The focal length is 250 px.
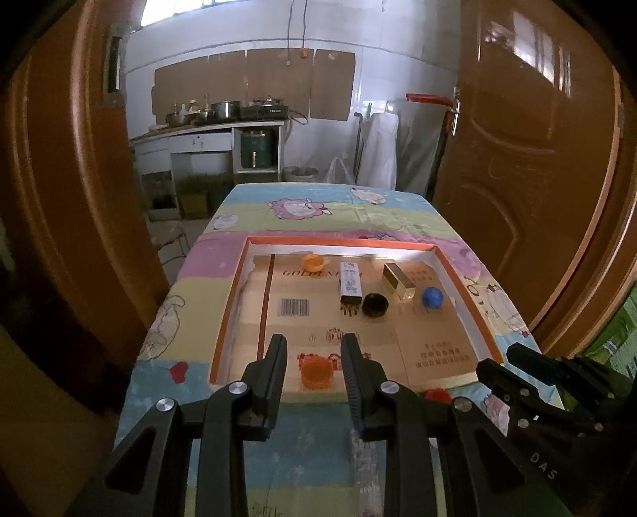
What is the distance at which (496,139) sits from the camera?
0.57 metres

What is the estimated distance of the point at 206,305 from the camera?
0.28 metres

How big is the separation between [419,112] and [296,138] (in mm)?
1010

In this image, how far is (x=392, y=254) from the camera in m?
0.37

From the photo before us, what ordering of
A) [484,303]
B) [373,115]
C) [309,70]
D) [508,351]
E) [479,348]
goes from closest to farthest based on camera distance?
[508,351] < [479,348] < [484,303] < [373,115] < [309,70]

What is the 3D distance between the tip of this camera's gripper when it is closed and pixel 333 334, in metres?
0.13

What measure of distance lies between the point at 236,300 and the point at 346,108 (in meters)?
2.06

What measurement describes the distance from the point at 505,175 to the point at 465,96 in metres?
0.46

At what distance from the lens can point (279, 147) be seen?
148.0 centimetres

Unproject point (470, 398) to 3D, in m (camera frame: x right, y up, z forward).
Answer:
(0.166, -0.128, 0.200)

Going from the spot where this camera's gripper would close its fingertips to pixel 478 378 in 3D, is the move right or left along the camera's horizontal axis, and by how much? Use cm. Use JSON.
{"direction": "right", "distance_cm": 12.0}

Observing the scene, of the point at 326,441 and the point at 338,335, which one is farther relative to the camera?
the point at 338,335

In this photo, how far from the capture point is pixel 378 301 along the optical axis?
282 mm

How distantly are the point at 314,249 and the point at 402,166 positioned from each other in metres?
1.56

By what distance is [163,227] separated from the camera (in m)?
1.15

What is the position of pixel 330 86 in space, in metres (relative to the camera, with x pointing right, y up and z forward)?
(0.120, 1.584, 1.552)

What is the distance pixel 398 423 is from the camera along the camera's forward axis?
61 mm

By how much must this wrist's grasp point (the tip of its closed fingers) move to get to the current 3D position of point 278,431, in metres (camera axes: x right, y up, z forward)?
(-0.031, -0.096, 0.048)

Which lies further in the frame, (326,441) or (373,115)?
(373,115)

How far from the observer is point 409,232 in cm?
46.1

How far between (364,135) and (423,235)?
4.308 feet

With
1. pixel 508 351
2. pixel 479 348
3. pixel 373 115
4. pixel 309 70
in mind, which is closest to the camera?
pixel 508 351

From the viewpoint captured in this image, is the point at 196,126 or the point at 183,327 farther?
the point at 196,126

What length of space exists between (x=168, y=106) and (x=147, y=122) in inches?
10.86

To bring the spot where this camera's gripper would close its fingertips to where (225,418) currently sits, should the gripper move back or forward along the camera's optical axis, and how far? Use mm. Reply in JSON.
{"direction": "back", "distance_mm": 68}

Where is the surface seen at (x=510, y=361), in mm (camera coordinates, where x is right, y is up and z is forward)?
(163, -69, 147)

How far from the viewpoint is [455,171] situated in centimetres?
87.6
